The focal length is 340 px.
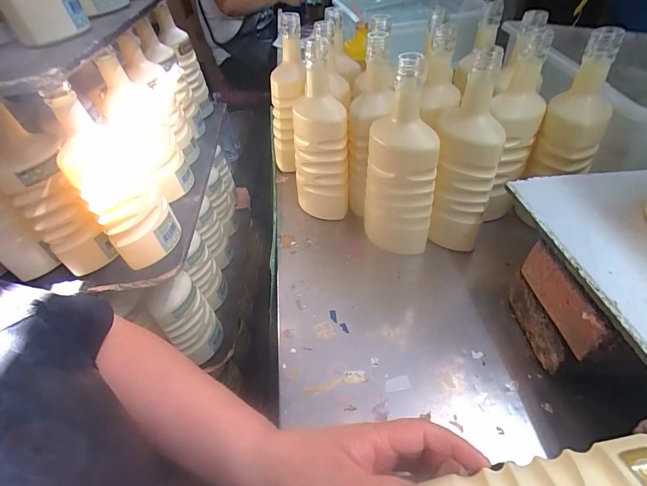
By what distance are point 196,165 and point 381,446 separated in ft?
1.929

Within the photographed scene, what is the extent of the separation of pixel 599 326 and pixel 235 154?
3.838 feet

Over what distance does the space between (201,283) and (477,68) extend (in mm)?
594

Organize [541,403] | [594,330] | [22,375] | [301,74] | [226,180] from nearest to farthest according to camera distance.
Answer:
[22,375], [594,330], [541,403], [301,74], [226,180]

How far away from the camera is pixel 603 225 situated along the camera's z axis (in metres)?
0.365

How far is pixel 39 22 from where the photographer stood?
0.357 meters

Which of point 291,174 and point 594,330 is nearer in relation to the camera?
point 594,330

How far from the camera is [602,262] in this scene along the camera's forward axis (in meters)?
0.319

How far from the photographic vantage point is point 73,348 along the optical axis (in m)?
0.266

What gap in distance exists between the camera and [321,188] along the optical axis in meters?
0.529

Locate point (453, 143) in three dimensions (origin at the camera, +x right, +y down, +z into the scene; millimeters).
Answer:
(156, -118, 413)

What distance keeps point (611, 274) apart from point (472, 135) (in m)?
0.195

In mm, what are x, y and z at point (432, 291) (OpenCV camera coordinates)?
(147, 65, 463)

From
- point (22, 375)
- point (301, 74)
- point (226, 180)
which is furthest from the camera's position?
point (226, 180)

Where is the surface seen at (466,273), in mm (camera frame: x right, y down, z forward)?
(204, 44, 494)

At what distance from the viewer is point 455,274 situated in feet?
1.610

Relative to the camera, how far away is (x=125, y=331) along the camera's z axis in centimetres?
32.4

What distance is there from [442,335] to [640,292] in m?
0.187

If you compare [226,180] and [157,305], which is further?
[226,180]

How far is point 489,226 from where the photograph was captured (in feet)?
1.794

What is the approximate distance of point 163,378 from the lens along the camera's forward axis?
296 mm

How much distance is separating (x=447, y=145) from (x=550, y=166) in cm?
16.1

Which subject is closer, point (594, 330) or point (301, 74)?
point (594, 330)
